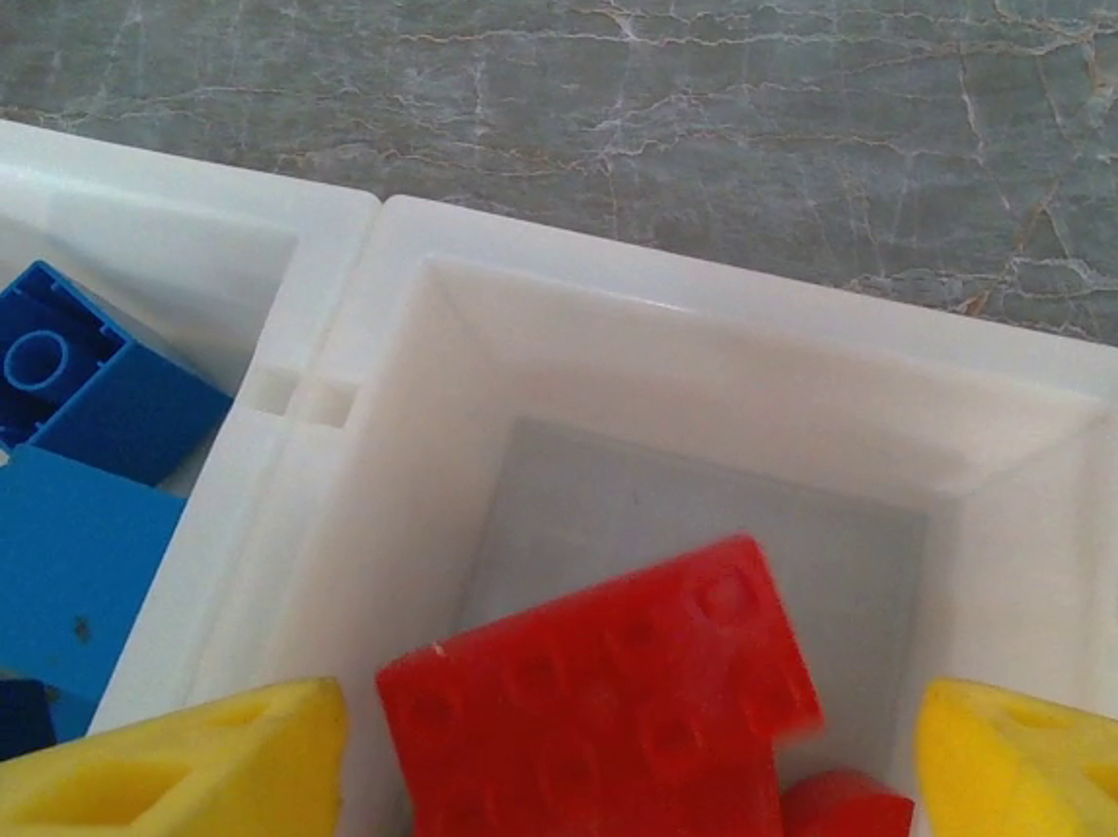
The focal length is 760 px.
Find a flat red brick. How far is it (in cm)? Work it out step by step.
Location: (595, 699)
Edges: (414, 809), (810, 671)
Apparent span = sqrt((810 - 414)**2 + (809 - 671)**2) = 419 px
Real span ~ 6.2 cm
Distance from the camera = focal length * real span / apparent span = 760 * 6.2 / 419 = 11.2 cm
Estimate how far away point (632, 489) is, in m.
0.180
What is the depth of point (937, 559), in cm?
16.0
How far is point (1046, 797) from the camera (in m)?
0.066
